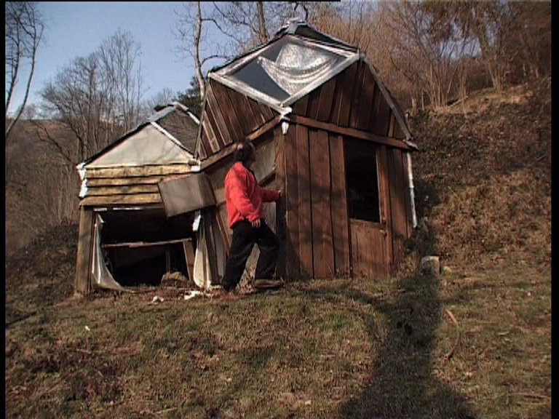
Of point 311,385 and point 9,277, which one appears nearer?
point 311,385

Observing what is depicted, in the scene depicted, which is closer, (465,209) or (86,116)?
(465,209)

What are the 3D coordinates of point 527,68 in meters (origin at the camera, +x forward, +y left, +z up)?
(20.61, -8.32, 4.73)

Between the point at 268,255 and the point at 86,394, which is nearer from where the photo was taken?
the point at 86,394

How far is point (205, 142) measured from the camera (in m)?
12.8

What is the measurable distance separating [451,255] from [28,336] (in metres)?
7.01

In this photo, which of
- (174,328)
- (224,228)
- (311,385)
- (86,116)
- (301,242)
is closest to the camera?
(311,385)

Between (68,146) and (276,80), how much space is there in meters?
25.3

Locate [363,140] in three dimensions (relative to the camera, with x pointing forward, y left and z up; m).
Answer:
(10.99, -1.50, 1.24)

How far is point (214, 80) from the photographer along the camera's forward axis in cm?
1180

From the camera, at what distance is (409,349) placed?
6250 mm

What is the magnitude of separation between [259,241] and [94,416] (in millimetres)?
3729

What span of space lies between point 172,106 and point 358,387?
11855 mm

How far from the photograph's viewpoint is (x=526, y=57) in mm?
20297

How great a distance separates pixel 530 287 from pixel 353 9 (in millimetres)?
8094

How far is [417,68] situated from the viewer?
20.5 m

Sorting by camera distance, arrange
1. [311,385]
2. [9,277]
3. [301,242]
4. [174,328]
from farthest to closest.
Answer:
1. [9,277]
2. [301,242]
3. [174,328]
4. [311,385]

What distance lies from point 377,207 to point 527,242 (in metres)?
2.67

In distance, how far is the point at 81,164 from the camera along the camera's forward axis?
44.9 feet

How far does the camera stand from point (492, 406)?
477 cm

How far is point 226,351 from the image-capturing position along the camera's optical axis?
6.70 metres

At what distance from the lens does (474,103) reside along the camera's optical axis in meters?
21.2

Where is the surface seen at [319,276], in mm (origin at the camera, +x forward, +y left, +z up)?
(9719, -639, -1065)
